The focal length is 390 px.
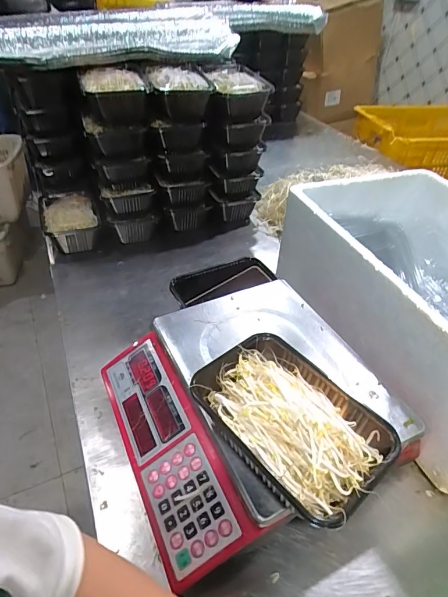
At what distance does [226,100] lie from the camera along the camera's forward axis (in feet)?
2.456

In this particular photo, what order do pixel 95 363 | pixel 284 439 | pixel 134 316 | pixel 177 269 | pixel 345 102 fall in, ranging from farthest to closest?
1. pixel 345 102
2. pixel 177 269
3. pixel 134 316
4. pixel 95 363
5. pixel 284 439

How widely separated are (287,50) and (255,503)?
1416mm

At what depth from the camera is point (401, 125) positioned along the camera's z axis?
1543 mm

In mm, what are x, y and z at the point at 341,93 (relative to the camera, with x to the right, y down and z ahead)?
(663, -1155, 2212)

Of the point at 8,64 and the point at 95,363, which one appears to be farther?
the point at 8,64

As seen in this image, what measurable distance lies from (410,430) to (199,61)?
0.797 meters

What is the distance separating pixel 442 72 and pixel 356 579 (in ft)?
7.786

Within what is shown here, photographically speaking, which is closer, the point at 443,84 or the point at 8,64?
the point at 8,64

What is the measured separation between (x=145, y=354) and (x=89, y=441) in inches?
5.35

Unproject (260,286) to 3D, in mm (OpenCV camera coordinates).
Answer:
(58, -19, 612)

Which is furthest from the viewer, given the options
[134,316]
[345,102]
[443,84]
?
[345,102]

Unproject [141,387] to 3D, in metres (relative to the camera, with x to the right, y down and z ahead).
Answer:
(-0.111, 0.119, 0.525)

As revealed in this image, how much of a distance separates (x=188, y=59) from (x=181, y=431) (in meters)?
0.746

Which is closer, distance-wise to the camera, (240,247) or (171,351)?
(171,351)

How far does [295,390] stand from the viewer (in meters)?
0.383

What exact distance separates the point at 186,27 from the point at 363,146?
30.25 inches

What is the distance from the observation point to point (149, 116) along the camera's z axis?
2.406 feet

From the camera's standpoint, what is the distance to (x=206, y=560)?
37.8cm

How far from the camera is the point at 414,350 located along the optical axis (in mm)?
474

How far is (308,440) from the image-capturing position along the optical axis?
0.338 meters

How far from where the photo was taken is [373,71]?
7.260ft

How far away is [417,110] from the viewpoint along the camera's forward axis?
1.531 metres
